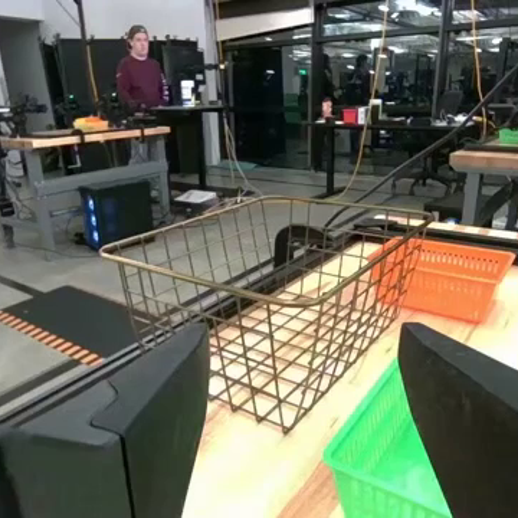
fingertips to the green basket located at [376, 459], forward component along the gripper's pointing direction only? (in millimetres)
152 millimetres.

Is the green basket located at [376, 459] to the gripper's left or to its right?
Right.

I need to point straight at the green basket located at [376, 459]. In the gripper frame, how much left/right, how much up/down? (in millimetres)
Right: 63 millimetres, then down: 176 millimetres.

